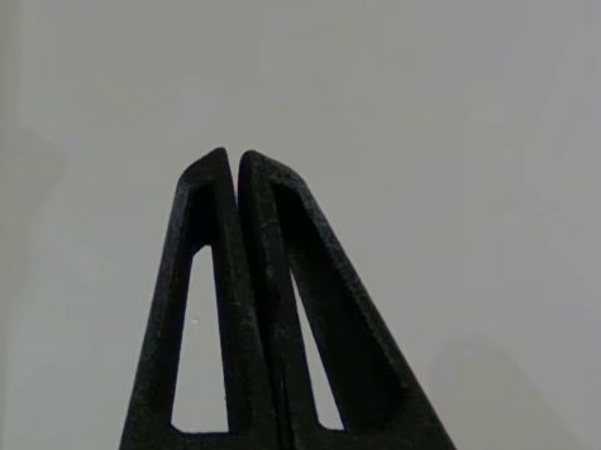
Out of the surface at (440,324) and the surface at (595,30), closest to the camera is the surface at (440,324).
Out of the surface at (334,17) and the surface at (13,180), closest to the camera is the surface at (13,180).
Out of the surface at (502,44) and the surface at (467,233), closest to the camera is the surface at (467,233).
